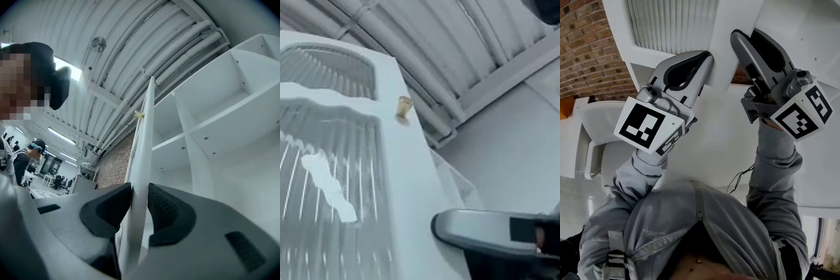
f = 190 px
point <512, 87> vs point <450, 109> nearer ... point <450, 109>
point <432, 212> depth value (metres) ... 0.15
point <474, 33> camera range (metres) ... 1.55
closest to lens, point <551, 150> or point <454, 152> ... point <551, 150>
point <420, 33> distance from viewpoint (metres) ... 1.46
line length point <432, 212> to point <454, 152> (metres) ... 1.60
